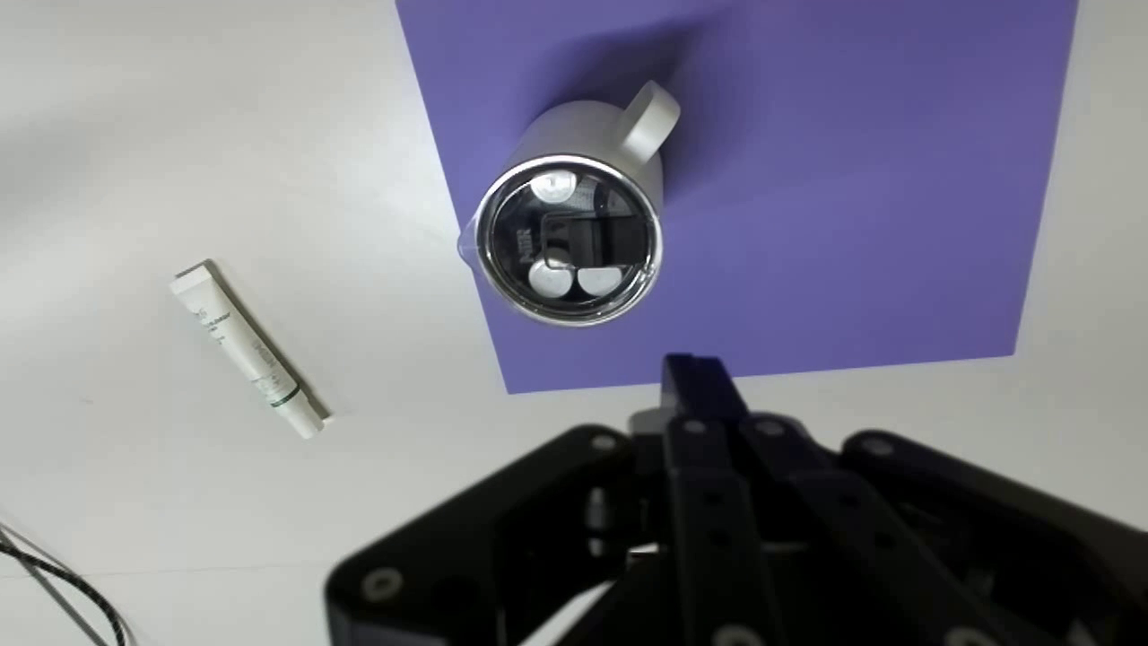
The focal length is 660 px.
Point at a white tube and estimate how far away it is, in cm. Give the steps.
Location: (197, 290)
Opposite edges: (184, 273), (319, 430)
Span in pixels = √((319 - 184)² + (430 - 273)²) = 207 px
Actual span ≈ 14.2 cm
Distance from the camera = focal length × actual span / span in pixels = 660 × 14.2 / 207 = 45.3 cm
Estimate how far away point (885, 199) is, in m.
0.366
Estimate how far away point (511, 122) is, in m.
0.366
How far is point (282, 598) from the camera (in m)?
0.638
